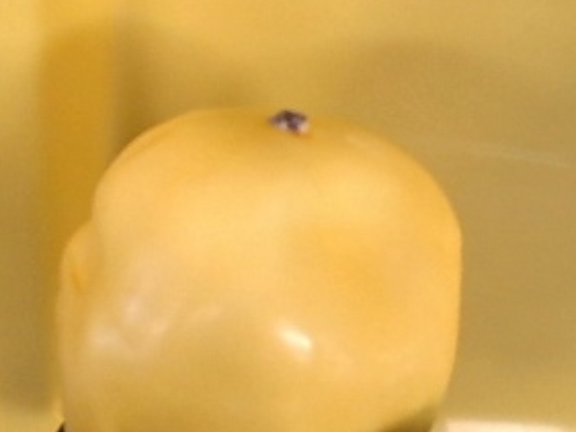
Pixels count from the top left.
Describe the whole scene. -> A smooth, lumpy yellow object fills much of the lower part of the view, with a small dark spot at its top. Behind it is a plain yellowish surface with soft shadows. The picture is slightly blurry.
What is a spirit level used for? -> It is used to check whether a surface is level or upright.
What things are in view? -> A rounded yellow object, a yellowish background
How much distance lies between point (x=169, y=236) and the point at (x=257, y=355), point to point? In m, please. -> 0.02
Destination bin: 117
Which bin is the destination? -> Bin 117
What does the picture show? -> It shows a close-up of a shiny, rounded yellow object with a small dark spot on top.
